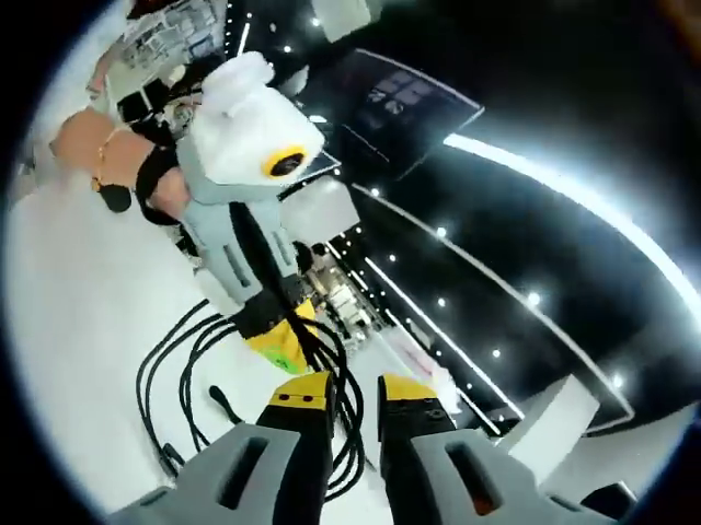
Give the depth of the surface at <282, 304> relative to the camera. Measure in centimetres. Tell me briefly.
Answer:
The depth of the surface at <282, 304> is 16.3 cm.
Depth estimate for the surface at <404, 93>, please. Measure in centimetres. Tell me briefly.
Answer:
The surface at <404, 93> lies at roughly 51.4 cm from the camera.
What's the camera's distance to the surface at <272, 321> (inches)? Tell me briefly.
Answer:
Looking through the camera, the surface at <272, 321> is about 5.9 in away.
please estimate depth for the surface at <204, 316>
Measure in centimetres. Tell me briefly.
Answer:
Measured from the camera, the surface at <204, 316> is 33.6 cm away.
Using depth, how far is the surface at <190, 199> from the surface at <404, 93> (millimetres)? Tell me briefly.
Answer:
Taking depth into account, the surface at <190, 199> and the surface at <404, 93> are 638 mm apart.
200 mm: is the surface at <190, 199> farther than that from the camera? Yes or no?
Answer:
No
